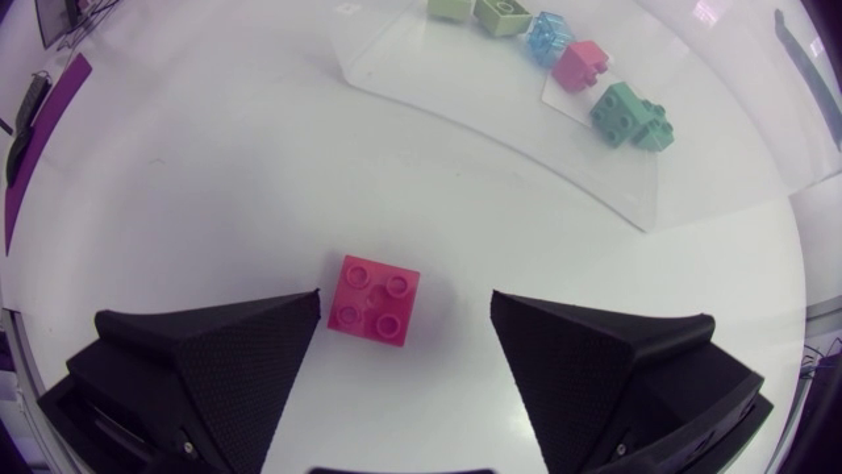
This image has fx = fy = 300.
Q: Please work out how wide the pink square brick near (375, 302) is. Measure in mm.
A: 32
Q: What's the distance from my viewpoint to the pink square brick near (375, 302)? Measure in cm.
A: 11.5
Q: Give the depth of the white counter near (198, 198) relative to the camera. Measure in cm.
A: 14.4
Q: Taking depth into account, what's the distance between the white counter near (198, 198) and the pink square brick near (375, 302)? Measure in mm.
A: 123
